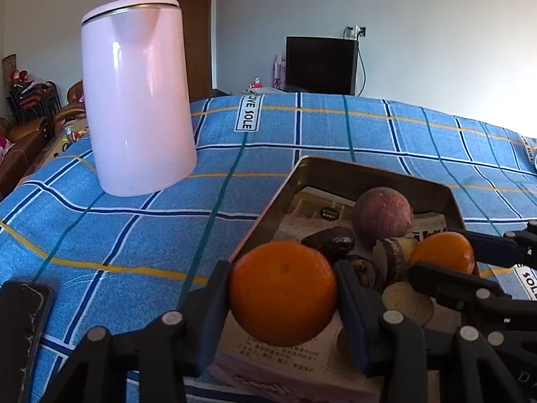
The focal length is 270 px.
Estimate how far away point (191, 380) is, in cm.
11.5
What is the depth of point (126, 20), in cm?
17.1
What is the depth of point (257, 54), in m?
2.702
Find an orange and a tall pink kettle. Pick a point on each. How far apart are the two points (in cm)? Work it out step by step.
Orange: at (284, 289), depth ≈ 9.3 cm
Tall pink kettle: at (132, 43), depth ≈ 18.9 cm
Difference in the image plane ≈ 23.1 cm
Depth difference = 18.9 − 9.3 = 9.6 cm
Distance = √(difference in the image plane² + depth difference²) = √(23.1² + 9.6²) = 25.0 cm
